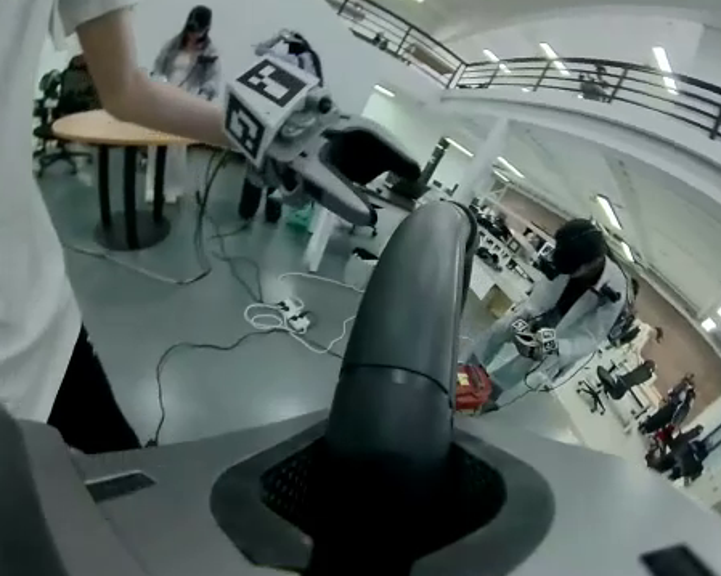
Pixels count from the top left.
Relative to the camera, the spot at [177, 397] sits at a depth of 87 cm.
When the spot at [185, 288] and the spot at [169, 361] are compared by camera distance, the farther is the spot at [185, 288].
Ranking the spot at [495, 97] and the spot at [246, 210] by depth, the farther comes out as the spot at [495, 97].
